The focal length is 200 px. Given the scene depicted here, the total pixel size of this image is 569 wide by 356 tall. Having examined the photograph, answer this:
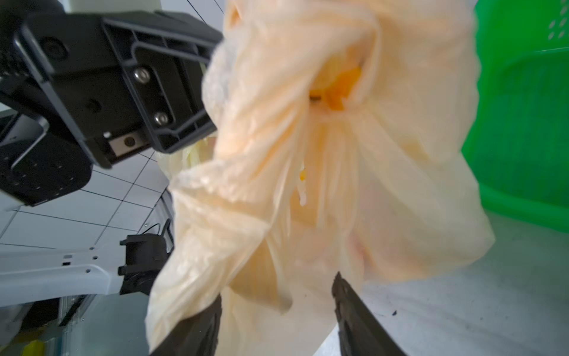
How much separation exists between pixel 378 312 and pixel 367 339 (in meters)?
0.231

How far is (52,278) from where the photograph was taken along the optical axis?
270mm

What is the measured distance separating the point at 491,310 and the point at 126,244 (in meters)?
0.489

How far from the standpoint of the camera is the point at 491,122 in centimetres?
24.8

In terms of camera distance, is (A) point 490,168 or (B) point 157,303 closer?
(B) point 157,303

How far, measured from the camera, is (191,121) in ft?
0.347

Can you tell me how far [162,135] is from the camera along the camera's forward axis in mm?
113

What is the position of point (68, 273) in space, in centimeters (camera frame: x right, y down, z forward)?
(-29.2, 12.5, 27.9)

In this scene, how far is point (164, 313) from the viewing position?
63 mm

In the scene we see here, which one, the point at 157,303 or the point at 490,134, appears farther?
the point at 490,134

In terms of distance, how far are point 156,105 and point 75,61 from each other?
3.5 centimetres

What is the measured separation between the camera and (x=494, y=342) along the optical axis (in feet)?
0.617

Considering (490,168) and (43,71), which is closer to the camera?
(43,71)

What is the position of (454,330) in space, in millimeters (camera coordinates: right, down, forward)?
(183, 147, 204)

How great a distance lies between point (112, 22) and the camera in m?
0.089

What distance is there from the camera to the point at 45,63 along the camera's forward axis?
0.085 metres

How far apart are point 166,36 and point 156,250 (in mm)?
365

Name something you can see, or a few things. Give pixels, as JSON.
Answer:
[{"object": "plastic bag", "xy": [338, 154]}]
